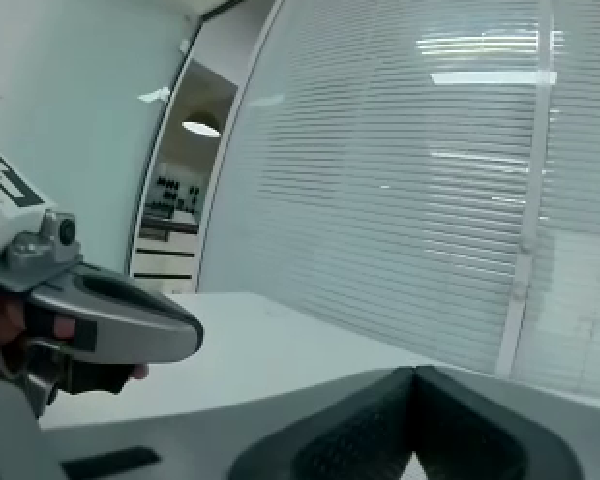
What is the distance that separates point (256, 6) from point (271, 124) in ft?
6.837

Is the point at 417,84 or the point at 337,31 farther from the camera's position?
the point at 337,31

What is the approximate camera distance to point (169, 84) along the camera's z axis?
5.544 ft

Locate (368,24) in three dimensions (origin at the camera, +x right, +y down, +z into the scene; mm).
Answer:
(178, -725, 827)

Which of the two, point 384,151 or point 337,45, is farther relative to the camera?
point 337,45

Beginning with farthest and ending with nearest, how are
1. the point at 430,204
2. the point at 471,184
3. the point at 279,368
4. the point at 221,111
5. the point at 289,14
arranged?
the point at 221,111 → the point at 289,14 → the point at 430,204 → the point at 471,184 → the point at 279,368

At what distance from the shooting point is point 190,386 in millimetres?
378

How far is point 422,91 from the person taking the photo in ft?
2.175

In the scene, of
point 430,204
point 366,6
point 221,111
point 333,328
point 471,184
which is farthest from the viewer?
point 221,111

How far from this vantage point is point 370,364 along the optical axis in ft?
1.650

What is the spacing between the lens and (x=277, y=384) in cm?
41.5

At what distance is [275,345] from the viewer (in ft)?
1.820

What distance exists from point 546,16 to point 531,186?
488mm

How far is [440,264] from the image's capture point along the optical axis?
1.926 ft

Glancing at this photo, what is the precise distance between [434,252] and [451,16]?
69.3 centimetres

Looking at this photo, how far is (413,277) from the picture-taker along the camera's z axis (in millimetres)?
627

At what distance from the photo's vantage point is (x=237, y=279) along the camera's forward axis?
3.312 feet

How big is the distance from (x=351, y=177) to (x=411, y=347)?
0.464 m

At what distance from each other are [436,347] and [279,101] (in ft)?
3.099

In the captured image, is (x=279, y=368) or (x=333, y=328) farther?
(x=333, y=328)

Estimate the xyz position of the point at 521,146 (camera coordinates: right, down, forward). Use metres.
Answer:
(0.458, -0.206, 0.478)

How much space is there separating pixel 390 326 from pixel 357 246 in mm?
214

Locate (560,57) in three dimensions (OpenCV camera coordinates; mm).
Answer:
(562, -440, 415)
